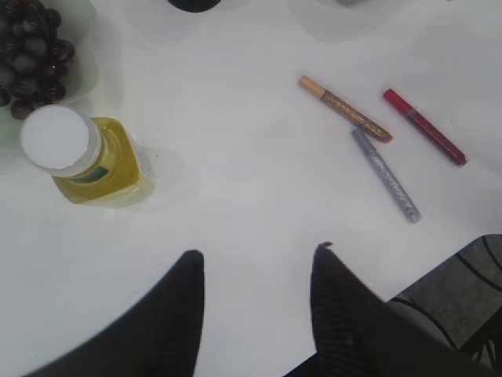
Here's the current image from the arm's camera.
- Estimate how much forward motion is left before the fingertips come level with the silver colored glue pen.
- around 31.5cm
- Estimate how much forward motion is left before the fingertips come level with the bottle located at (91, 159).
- around 11.8cm
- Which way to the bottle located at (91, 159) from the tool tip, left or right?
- left
